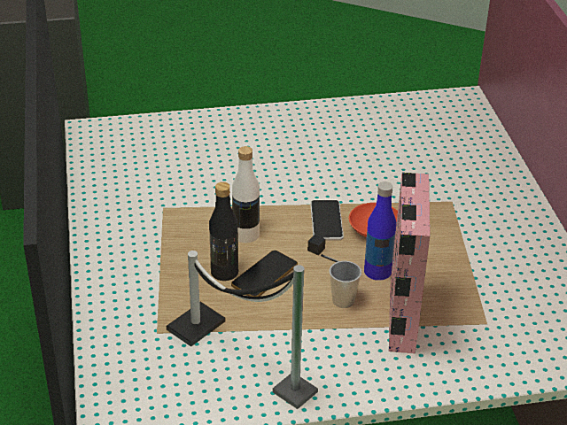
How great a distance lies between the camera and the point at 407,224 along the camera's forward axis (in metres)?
2.03

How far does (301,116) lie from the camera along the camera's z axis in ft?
9.40

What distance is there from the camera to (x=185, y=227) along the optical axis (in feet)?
8.19

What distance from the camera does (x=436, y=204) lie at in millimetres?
2579

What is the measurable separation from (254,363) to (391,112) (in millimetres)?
969

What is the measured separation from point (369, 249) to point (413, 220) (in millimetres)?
297

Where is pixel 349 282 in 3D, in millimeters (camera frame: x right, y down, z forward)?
(134, 141, 2238)

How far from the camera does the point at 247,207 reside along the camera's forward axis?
7.860ft

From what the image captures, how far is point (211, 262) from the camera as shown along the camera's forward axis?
2347 millimetres

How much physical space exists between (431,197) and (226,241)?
57.0 centimetres

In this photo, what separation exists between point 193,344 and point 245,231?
0.34 metres

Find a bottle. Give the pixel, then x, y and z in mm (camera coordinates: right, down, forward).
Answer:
(381, 235), at (203, 49, 2289)

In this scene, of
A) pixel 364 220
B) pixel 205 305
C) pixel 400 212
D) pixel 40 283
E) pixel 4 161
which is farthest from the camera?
pixel 4 161

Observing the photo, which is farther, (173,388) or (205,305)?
(205,305)

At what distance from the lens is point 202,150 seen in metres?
2.74

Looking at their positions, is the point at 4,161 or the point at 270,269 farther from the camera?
the point at 4,161

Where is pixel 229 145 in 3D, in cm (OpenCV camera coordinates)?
(-13.4, -16.7, 275.6)

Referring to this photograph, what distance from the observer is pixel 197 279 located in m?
2.16
